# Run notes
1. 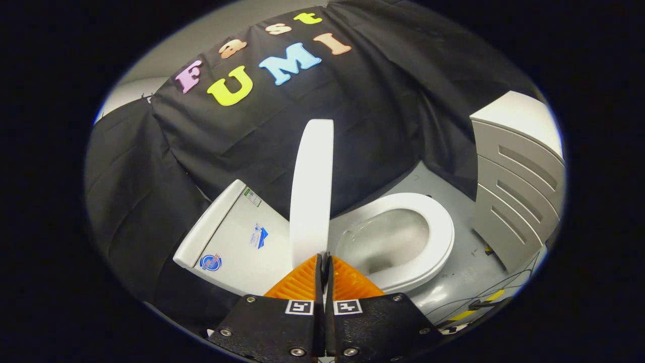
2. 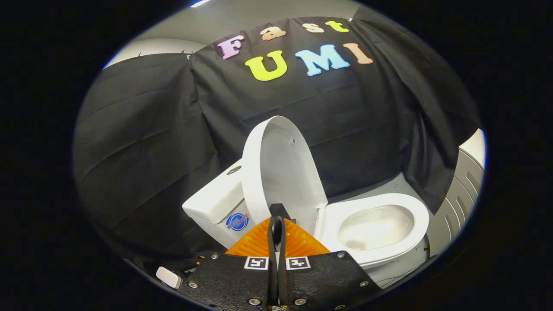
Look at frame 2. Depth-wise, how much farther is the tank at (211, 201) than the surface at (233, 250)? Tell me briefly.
Depth difference is 12.0 centimetres.
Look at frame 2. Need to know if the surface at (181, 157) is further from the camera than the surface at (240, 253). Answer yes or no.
yes
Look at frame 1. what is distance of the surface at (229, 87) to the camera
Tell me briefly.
Estimated at 73.7 centimetres.
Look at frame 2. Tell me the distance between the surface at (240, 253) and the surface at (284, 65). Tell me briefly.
Close to 117.6 centimetres.
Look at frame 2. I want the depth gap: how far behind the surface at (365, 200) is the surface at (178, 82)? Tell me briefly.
Around 29.1 centimetres deeper.
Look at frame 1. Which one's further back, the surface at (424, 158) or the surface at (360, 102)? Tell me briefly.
I'd go with the surface at (424, 158).
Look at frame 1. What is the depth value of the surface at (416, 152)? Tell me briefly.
That's 111.6 centimetres.
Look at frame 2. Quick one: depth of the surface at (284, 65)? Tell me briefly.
82.8 centimetres, roughly.
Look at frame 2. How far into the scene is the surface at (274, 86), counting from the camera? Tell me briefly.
Maybe 87.7 centimetres.
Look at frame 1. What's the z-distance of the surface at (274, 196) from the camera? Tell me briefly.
About 103.5 centimetres from the camera.
